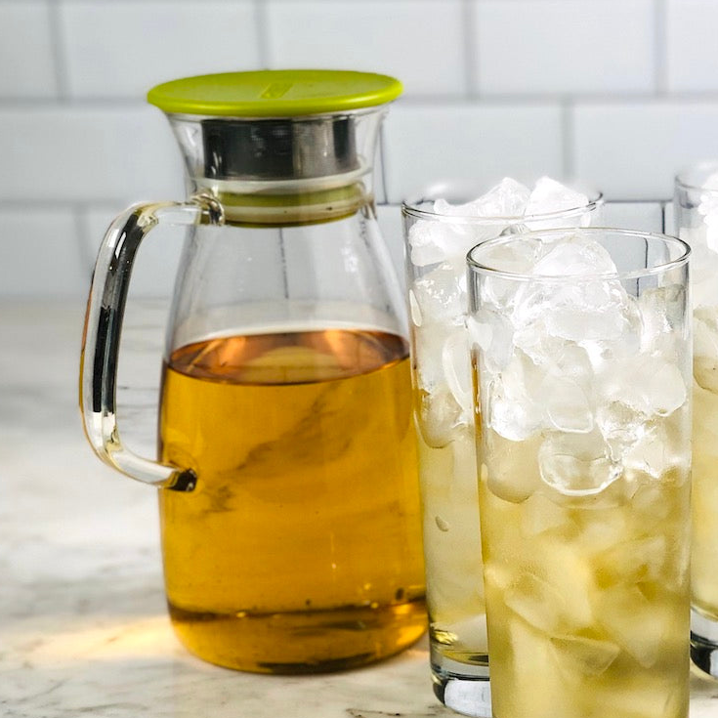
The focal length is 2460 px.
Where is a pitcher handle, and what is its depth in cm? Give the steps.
Pixel: (109, 336)
Edges: (112, 465), (142, 204)
Span in the image = sqrt((142 - 112)^2 + (465 - 204)^2) = 263 px
Actual span ≈ 8.0 cm
Depth = focal length * actual span / span in the image = 2460 * 8.0 / 263 = 74.8 cm
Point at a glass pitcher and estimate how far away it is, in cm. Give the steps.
Pixel: (274, 378)
Edges: (256, 75), (291, 668)
Span in the image = sqrt((291 - 256)^2 + (668 - 75)^2) = 594 px
Actual span ≈ 18.3 cm
Depth = focal length * actual span / span in the image = 2460 * 18.3 / 594 = 75.8 cm
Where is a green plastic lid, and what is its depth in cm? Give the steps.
Pixel: (274, 91)
Edges: (147, 97), (400, 88)
Span in the image = sqrt((400 - 147)^2 + (97 - 88)^2) = 253 px
Actual span ≈ 7.4 cm
Depth = focal length * actual span / span in the image = 2460 * 7.4 / 253 = 72.0 cm
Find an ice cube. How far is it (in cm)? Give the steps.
Pixel: (490, 202)
Edges: (437, 211), (527, 195)
Span in the image = sqrt((527 - 437)^2 + (211 - 195)^2) = 91 px
Actual span ≈ 2.7 cm
Depth = focal length * actual span / span in the image = 2460 * 2.7 / 91 = 73.0 cm
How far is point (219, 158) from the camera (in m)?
0.73
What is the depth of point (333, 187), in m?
0.75
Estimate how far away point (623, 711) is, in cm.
67.5
